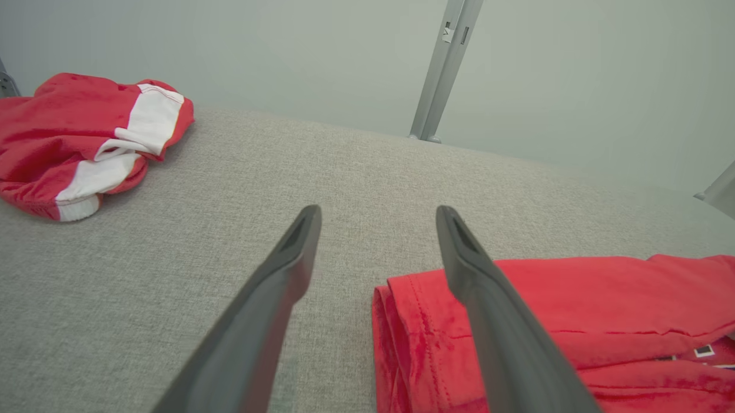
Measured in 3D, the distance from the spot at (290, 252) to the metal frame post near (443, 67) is 68.4 cm.
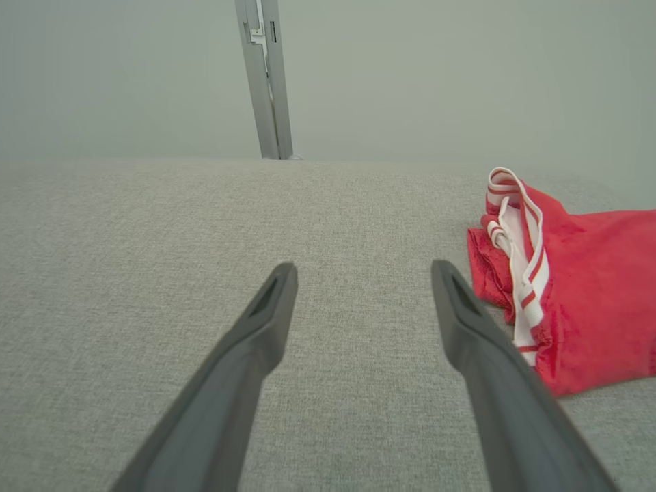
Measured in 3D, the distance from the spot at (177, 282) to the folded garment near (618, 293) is 28.8 cm.
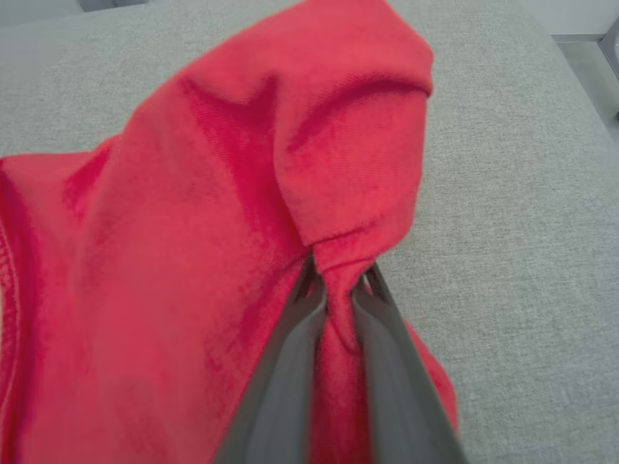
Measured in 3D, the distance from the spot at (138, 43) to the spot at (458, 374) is 28.9 cm.
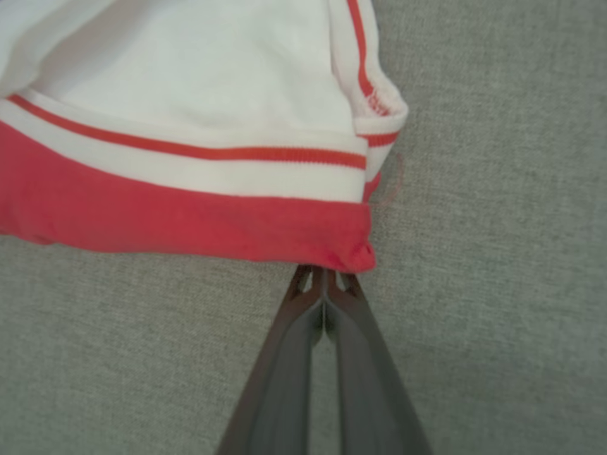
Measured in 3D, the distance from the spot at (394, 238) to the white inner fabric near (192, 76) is 8.5 cm.
